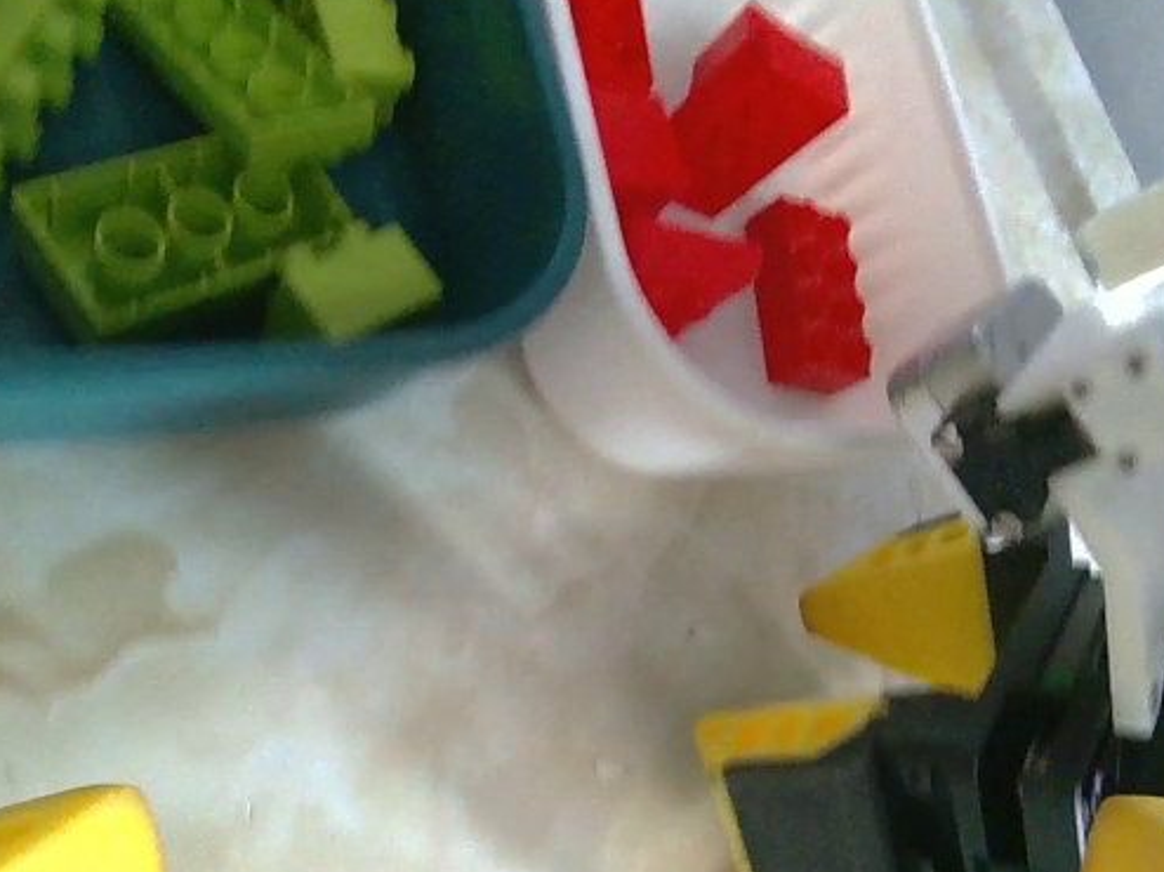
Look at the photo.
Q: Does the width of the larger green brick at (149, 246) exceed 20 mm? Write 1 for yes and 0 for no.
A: 1
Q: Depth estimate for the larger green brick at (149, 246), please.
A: 194 mm
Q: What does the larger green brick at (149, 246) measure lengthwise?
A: 66 mm
